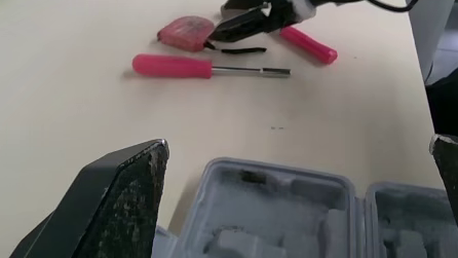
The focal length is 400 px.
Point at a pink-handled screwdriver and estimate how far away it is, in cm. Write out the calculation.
Location: (154, 66)
Edge pixels: (132, 64), (289, 75)
Size in the image = √((289 − 132)² + (75 − 64)²) = 157 px
Physical size ≈ 17.0 cm
Distance from the camera = focal length × physical size / size in the image = 400 × 17.0 / 157 = 43.3 cm
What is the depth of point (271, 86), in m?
0.428
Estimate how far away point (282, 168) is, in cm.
31.4
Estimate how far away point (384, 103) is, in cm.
41.1
